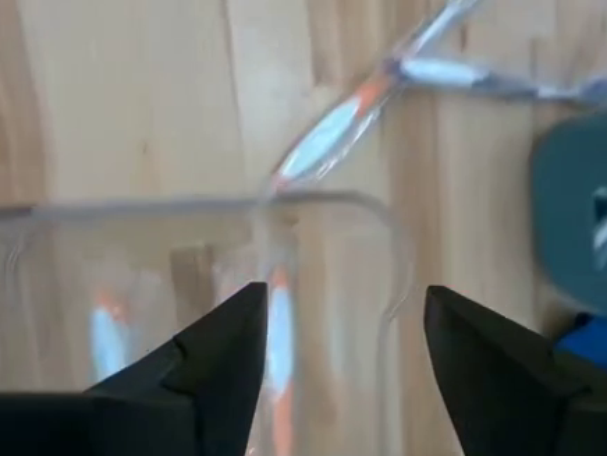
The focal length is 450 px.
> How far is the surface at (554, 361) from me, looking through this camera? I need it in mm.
Its depth is about 67 mm.
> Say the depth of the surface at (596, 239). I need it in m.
It's roughly 0.259 m from the lens.
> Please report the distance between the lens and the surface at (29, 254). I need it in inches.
Somewhere near 8.4 in.
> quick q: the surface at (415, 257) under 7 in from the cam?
No.
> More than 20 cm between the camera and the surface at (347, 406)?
Yes.
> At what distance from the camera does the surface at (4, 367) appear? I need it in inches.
The surface at (4, 367) sits about 8.5 in away.
